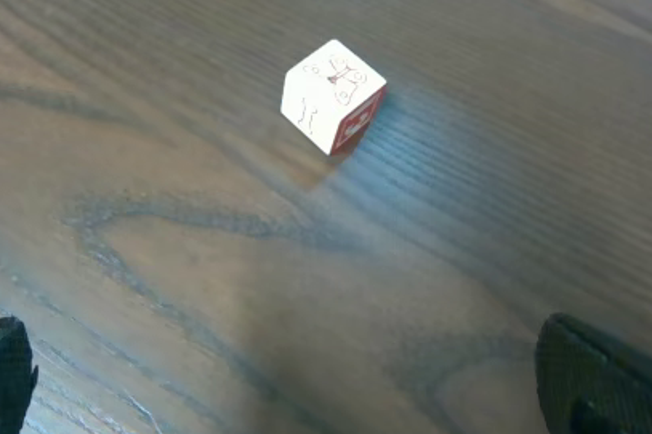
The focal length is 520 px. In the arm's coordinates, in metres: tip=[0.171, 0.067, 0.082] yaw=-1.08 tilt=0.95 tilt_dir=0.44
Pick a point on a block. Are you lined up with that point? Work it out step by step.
Block: pixel (335, 88)
Going straight down, the gripper lands at: (257, 407)
Gap right in the picture ≈ 0.027 m
Gap up in the picture ≈ 0.114 m
Picture right, in the arm's axes = (cos(yaw), sin(yaw)) = (cos(-1.08), sin(-1.08)) = (0.471, -0.882)
Picture up, in the arm's axes = (-sin(yaw), cos(yaw)) = (0.882, 0.471)
Move = gap right * picture right + gap up * picture up = 0.027 * (0.471, -0.882) + 0.114 * (0.882, 0.471) = (0.113, 0.030) m
Goal = tip + move = (0.171, 0.067) + (0.113, 0.030) = (0.284, 0.097) m
Length of the move = sqrt(0.113^2 + 0.030^2) = 0.117 m
Lined up (within 0.02 m)? 0.117 >= 0.02, so no
